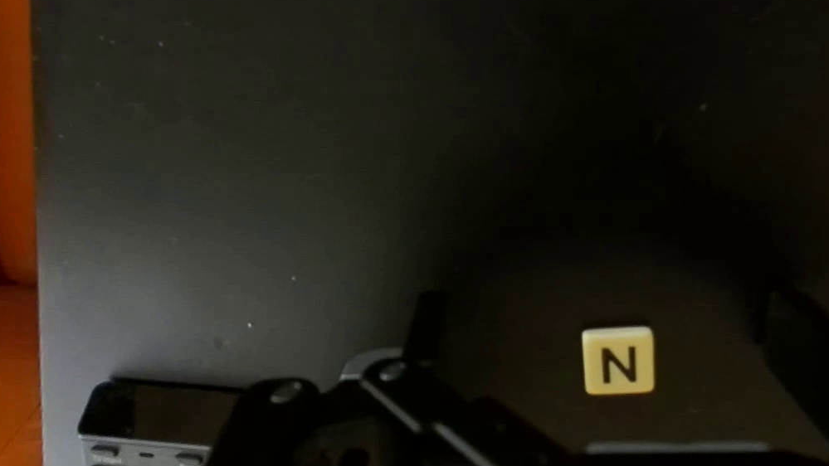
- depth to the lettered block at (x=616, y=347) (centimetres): 16.9
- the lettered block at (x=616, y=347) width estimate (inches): 0.8
